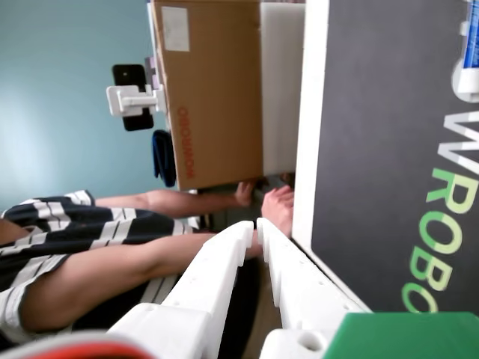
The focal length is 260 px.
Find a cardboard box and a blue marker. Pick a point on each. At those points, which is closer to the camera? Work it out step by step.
Cardboard box: pixel (208, 39), depth ~ 68.4 cm
Blue marker: pixel (469, 74), depth ~ 18.4 cm
Depths: 18.4 < 68.4
Closer: blue marker
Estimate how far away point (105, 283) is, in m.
0.459
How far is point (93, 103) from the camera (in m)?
2.342
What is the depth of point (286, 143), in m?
0.822
